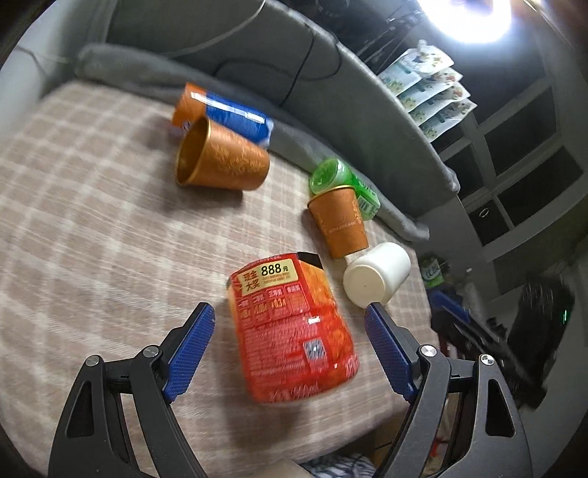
[request] Report the depth value at the point at (320, 163). Measure in centimetres.
[reply] 35.3 cm
[request] Tell me whether the red-orange printed cup seen at (292, 329) is closer to the camera than the white cup seen at (377, 274). True or false?
[reply] True
[request] Between the point at (397, 136) and the point at (190, 195), which is at greater depth?
[reply] The point at (397, 136)
[request] From the blue packet seen at (228, 112), how far is the red-orange printed cup seen at (292, 329), in centimetres?
[reply] 22.7 cm
[request] distance from camera to the blue packet seen at (228, 112), in centimetres?
[reply] 21.6 cm
[request] The point at (292, 361) or the point at (319, 140), which one's closer?
[reply] The point at (292, 361)
[request] Range to the point at (219, 372), in centimetres?
[reply] 15.3 cm
[request] Along the viewing direction, how far away is the point at (395, 238), in centimetres?
[reply] 50.2 cm
